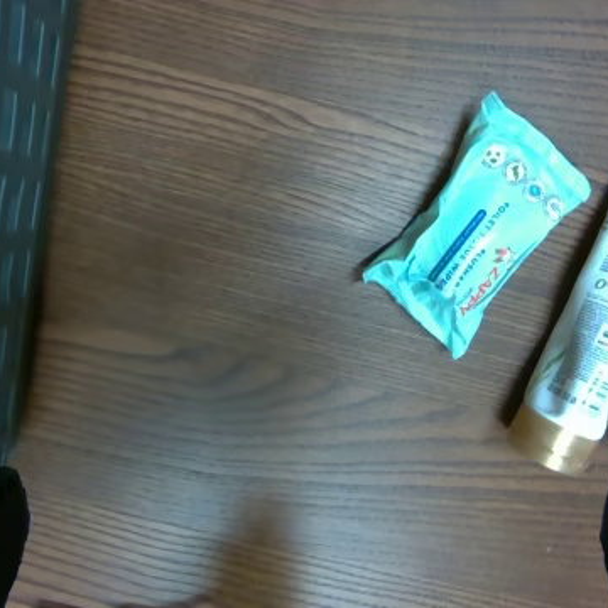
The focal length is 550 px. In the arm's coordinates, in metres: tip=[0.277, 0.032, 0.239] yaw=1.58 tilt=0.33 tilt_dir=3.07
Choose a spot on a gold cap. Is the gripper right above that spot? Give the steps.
Gold cap: pixel (542, 439)
Spot straight below the gripper: (294, 308)
Offset right in the picture ~ 0.143 m
Offset up in the picture ~ -0.070 m
Picture right, in the arm's axes = (cos(yaw), sin(yaw)) = (cos(1.58), sin(1.58)) = (-0.009, 1.000)
Picture up, in the arm's axes = (-sin(yaw), cos(yaw)) = (-1.000, -0.009)
Move = offset right * picture right + offset up * picture up = 0.143 * (-0.009, 1.000) + (-0.070) * (-1.000, -0.009) = (0.069, 0.144) m
Target = tip + move = (0.277, 0.032) + (0.069, 0.144) = (0.346, 0.176) m
Length of the move = sqrt(0.069**2 + 0.144**2) = 0.160 m
Lined up (within 0.02 m)? 0.160 >= 0.02, so no
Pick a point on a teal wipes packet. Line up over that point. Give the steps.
Teal wipes packet: pixel (515, 186)
Spot straight below the gripper: (294, 308)
Offset right in the picture ~ 0.123 m
Offset up in the picture ~ 0.074 m
Picture right, in the arm's axes = (cos(yaw), sin(yaw)) = (cos(1.58), sin(1.58)) = (-0.009, 1.000)
Picture up, in the arm's axes = (-sin(yaw), cos(yaw)) = (-1.000, -0.009)
Move = offset right * picture right + offset up * picture up = 0.123 * (-0.009, 1.000) + 0.074 * (-1.000, -0.009) = (-0.075, 0.122) m
Target = tip + move = (0.277, 0.032) + (-0.075, 0.122) = (0.202, 0.154) m
Length of the move = sqrt((-0.075)**2 + 0.122**2) = 0.143 m
Lined up to begin with (within 0.02 m)? 0.143 >= 0.02, so no
